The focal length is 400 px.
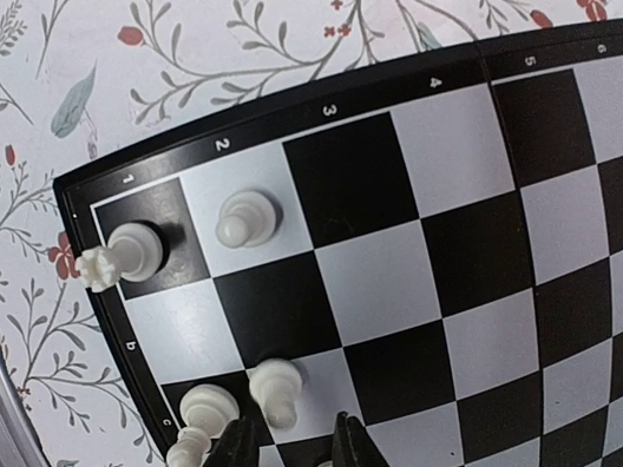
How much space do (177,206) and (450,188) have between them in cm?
7.9

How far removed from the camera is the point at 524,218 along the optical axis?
0.11 metres

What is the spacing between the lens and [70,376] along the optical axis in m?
0.14

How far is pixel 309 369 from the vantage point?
0.12 m

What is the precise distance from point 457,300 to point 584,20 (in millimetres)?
117

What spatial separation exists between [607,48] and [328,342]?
0.14 metres

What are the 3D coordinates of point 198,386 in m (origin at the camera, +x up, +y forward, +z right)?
(-0.050, 0.121, -0.036)

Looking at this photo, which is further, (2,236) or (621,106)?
(2,236)

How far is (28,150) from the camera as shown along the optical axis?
12.8cm

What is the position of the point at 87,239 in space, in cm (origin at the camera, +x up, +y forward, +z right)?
(-0.2, 11.6, -7.2)

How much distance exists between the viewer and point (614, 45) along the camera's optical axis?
100 mm

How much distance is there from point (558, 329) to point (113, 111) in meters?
0.17

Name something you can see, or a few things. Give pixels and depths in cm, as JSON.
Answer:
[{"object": "white rook", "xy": [133, 252], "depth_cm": 10.6}, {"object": "white pawn", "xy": [280, 390], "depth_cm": 11.5}]

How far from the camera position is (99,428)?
148 mm

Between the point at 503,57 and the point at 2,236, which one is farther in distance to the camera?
the point at 2,236

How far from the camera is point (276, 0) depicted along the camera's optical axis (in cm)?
11.8

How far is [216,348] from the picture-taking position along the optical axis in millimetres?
120
